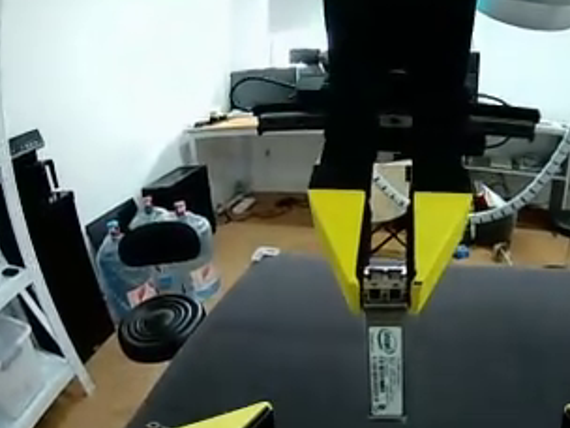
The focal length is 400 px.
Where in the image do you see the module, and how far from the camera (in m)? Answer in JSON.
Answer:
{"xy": [385, 365], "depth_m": 0.121}

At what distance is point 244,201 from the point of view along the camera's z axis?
3294 mm

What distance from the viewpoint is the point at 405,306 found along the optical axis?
0.115 meters

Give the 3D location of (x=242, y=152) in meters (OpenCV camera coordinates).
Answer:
(-0.380, -0.521, 3.392)

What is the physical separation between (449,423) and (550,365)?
5.62 inches

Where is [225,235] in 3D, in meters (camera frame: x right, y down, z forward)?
(-0.424, 0.142, 2.796)

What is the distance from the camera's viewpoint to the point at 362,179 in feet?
0.472

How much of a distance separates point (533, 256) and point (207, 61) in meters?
2.737

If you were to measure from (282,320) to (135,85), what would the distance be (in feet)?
7.625

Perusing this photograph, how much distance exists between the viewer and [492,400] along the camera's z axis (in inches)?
11.98

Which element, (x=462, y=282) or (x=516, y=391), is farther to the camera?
(x=462, y=282)

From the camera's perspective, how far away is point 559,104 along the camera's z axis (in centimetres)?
225.1

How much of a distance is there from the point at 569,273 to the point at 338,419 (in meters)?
0.424

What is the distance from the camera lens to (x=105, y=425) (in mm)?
1277

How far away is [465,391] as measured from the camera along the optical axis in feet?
1.064

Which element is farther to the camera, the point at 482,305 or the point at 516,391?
the point at 482,305

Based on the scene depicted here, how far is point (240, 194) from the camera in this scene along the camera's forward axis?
3.463 m

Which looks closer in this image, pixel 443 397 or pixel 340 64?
pixel 340 64
